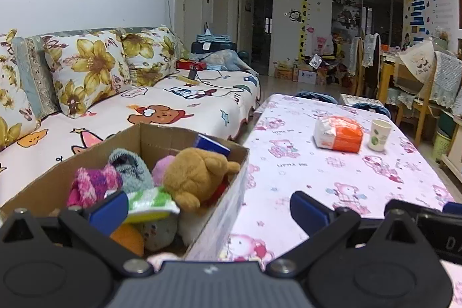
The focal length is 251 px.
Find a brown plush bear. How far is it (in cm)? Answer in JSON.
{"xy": [198, 177], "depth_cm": 24.4}
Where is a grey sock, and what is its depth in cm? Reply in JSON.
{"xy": [129, 168], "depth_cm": 33.5}
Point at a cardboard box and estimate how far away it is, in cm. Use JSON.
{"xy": [221, 207], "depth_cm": 23.0}
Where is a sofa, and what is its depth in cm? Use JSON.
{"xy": [144, 106], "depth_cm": 103.7}
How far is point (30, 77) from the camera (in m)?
0.757
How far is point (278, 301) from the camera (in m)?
0.046
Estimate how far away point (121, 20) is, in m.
1.420
